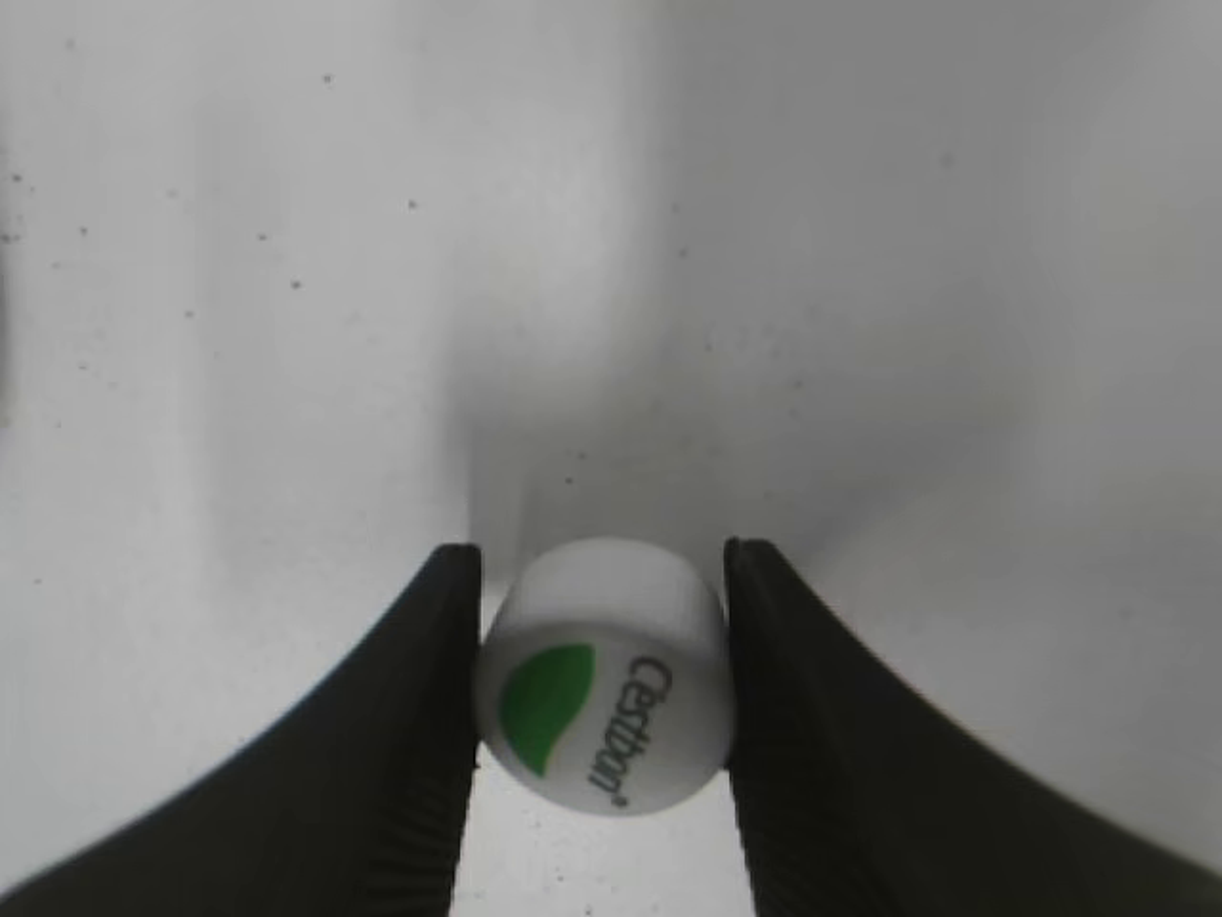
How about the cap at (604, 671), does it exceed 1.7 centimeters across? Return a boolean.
True
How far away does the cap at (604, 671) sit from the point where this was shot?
I'd estimate 103 millimeters.
